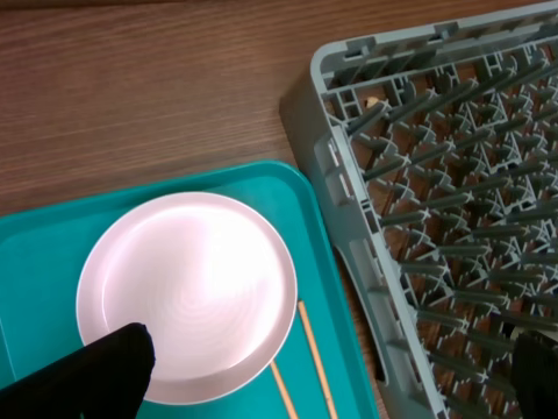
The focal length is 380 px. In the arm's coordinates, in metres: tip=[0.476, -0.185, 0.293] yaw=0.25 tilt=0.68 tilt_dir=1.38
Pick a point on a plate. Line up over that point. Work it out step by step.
Plate: at (188, 274)
Spot straight below the gripper: (234, 286)
Gap right in the picture ≈ -0.042 m
Gap up in the picture ≈ 0.013 m
Picture right, in the arm's axes = (cos(yaw), sin(yaw)) = (cos(0.25), sin(0.25)) = (0.969, 0.247)
Picture up, in the arm's axes = (-sin(yaw), cos(yaw)) = (-0.247, 0.969)
Move = gap right × picture right + gap up × picture up = -0.042 × (0.969, 0.247) + 0.013 × (-0.247, 0.969) = (-0.044, 0.002) m
Goal = tip + move = (0.476, -0.185) + (-0.044, 0.002) = (0.432, -0.183) m
Distance to move = √((-0.044)² + 0.002²) = 0.044 m
Already lined up (within 0.02 m)? 0.044 ≥ 0.02, so no
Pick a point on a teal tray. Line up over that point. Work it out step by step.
Teal tray: at (23, 256)
Spot straight below the gripper: (234, 286)
Gap right in the picture ≈ -0.174 m
Gap up in the picture ≈ 0.026 m
Picture right, in the arm's axes = (cos(yaw), sin(yaw)) = (cos(0.25), sin(0.25)) = (0.969, 0.247)
Picture up, in the arm's axes = (-sin(yaw), cos(yaw)) = (-0.247, 0.969)
Move = gap right × picture right + gap up × picture up = -0.174 × (0.969, 0.247) + 0.026 × (-0.247, 0.969) = (-0.175, -0.018) m
Goal = tip + move = (0.476, -0.185) + (-0.175, -0.018) = (0.301, -0.203) m
Distance to move = √((-0.175)² + (-0.018)²) = 0.176 m
Already lined up (within 0.02 m)? 0.176 ≥ 0.02, so no
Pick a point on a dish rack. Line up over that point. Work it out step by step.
Dish rack: at (486, 151)
Spot straight below the gripper: (234, 286)
Gap right in the picture ≈ 0.293 m
Gap up in the picture ≈ 0.162 m
Picture right, in the arm's axes = (cos(yaw), sin(yaw)) = (cos(0.25), sin(0.25)) = (0.969, 0.247)
Picture up, in the arm's axes = (-sin(yaw), cos(yaw)) = (-0.247, 0.969)
Move = gap right × picture right + gap up × picture up = 0.293 × (0.969, 0.247) + 0.162 × (-0.247, 0.969) = (0.244, 0.229) m
Goal = tip + move = (0.476, -0.185) + (0.244, 0.229) = (0.720, 0.044) m
Distance to move = √(0.244² + 0.229²) = 0.335 m
Already lined up (within 0.02 m)? 0.335 ≥ 0.02, so no
